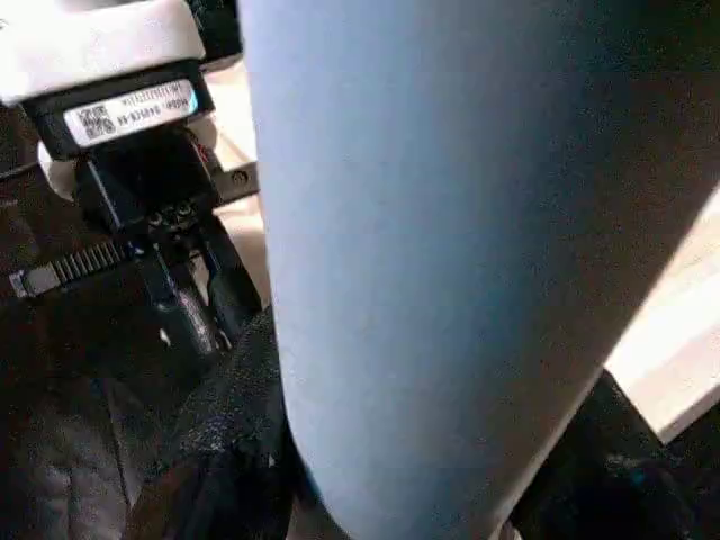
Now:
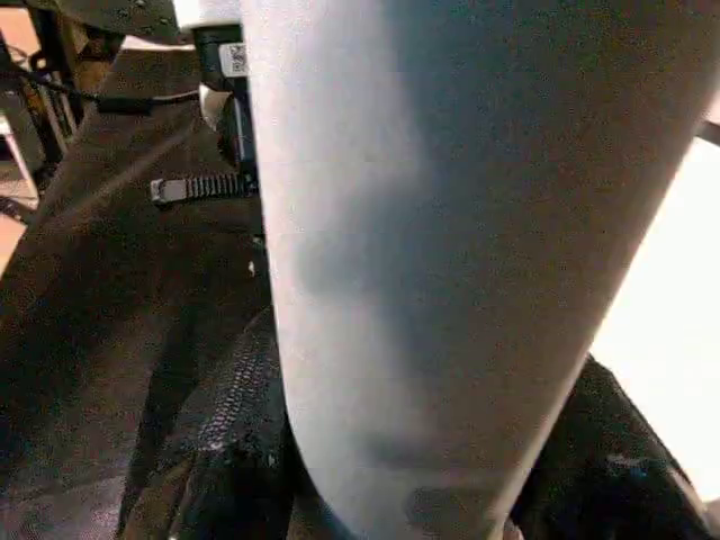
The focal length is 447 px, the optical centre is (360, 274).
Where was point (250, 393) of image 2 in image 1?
on the gripper
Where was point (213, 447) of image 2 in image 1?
on the gripper
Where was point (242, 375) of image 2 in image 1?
on the gripper
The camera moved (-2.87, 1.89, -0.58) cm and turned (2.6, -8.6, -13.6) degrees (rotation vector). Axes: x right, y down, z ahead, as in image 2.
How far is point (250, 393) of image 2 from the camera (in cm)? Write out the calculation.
In image 1: it moves with the camera, so can't triangulate
Estimated depth ≈ 7.4 cm
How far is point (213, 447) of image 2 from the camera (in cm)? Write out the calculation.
In image 1: it moves with the camera, so can't triangulate
Estimated depth ≈ 6.5 cm
